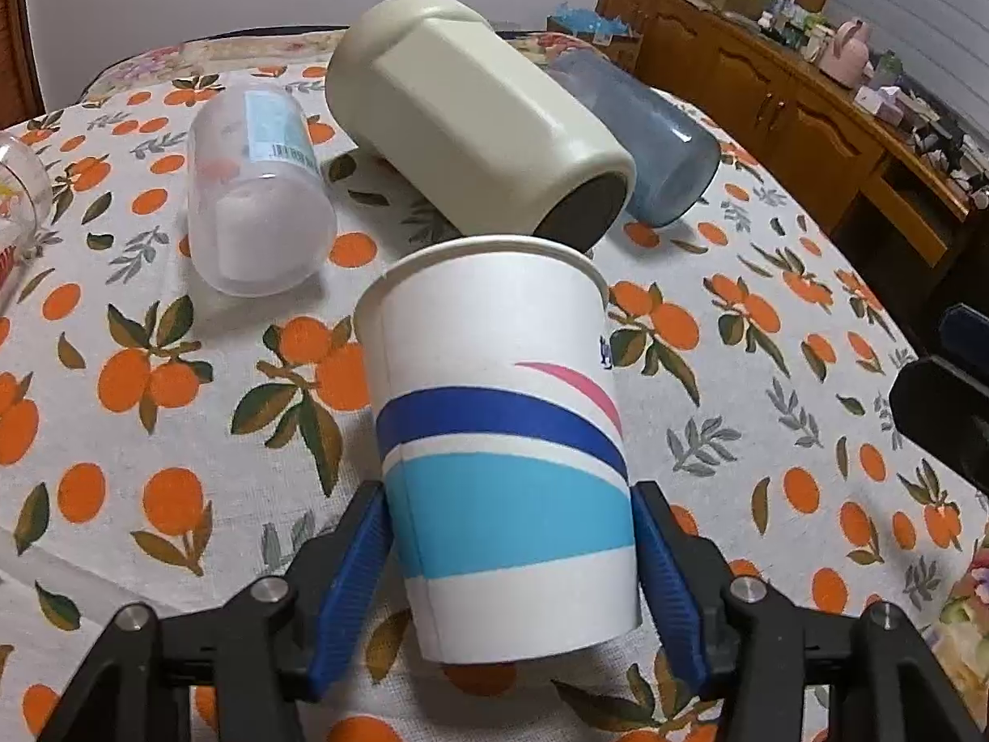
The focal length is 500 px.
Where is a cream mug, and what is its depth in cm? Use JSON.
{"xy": [475, 110], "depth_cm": 16.2}
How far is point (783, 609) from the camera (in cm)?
6.6
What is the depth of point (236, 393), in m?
0.146
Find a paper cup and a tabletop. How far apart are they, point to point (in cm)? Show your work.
Paper cup: pixel (503, 442), depth ~ 9.1 cm
Tabletop: pixel (799, 410), depth ~ 20.1 cm
Difference across the image ~ 13.4 cm
Depth difference = 20.1 - 9.1 = 11.0 cm
Straight-line distance = sqrt(difference across the image**2 + depth difference**2) = sqrt(13.4**2 + 11.0**2) = 17.3 cm
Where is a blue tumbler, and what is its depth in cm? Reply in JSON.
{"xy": [645, 142], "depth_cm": 21.8}
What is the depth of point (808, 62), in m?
1.231
